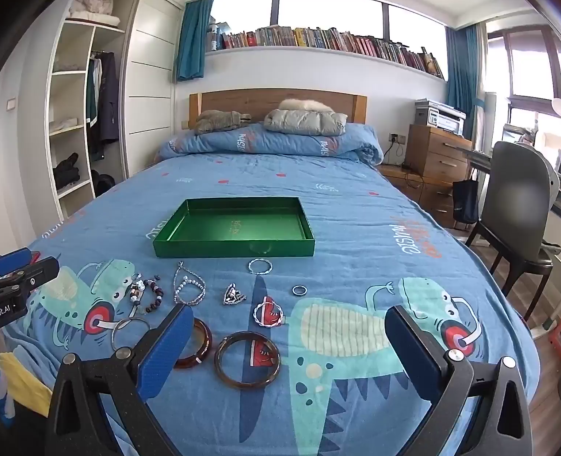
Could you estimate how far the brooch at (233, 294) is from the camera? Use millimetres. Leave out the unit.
302
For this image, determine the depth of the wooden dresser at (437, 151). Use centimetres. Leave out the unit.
140.1
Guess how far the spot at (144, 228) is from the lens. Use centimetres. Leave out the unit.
48.0
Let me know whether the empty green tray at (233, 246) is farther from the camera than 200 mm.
yes
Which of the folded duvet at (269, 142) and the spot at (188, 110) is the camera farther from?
spot at (188, 110)
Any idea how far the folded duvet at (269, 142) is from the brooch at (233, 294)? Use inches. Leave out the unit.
50.0
